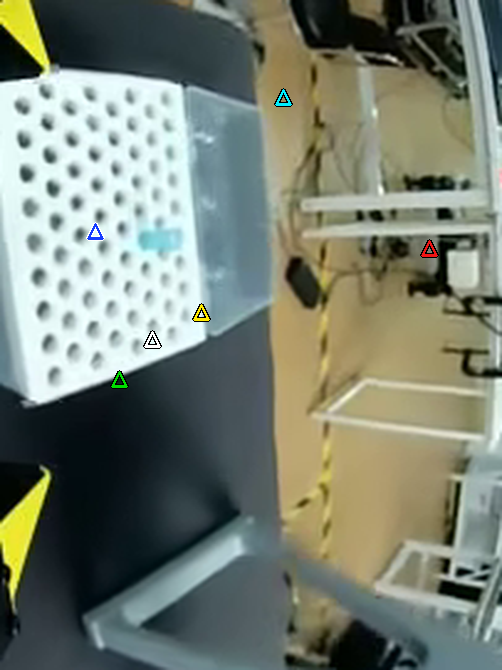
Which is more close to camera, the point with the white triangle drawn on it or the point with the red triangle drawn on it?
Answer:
The point with the white triangle drawn on it.
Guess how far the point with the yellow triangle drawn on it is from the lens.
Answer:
~26.2 cm.
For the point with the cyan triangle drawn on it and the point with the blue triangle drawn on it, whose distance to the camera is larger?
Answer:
The point with the cyan triangle drawn on it.
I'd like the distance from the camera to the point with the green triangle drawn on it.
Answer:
~30.7 cm.
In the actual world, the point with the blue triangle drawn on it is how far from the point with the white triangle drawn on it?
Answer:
~5.8 cm.
